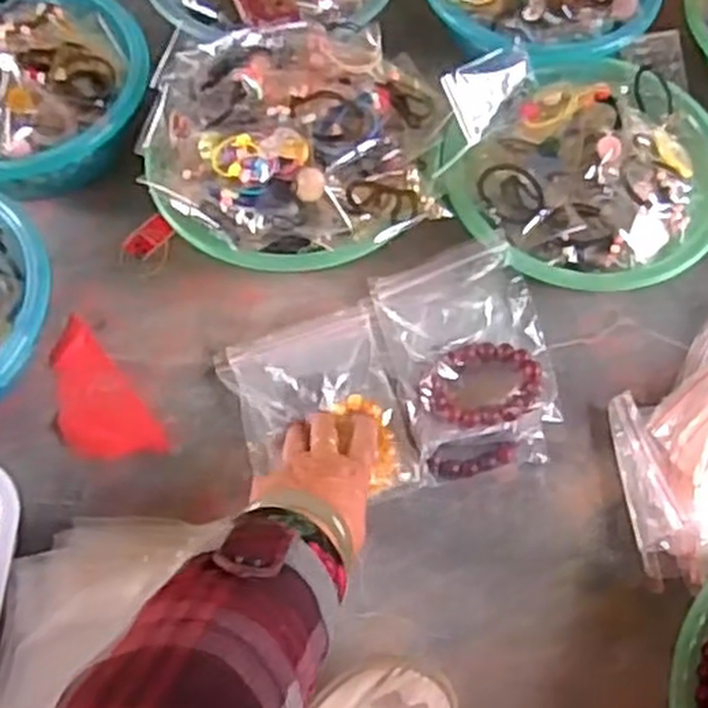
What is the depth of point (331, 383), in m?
0.66
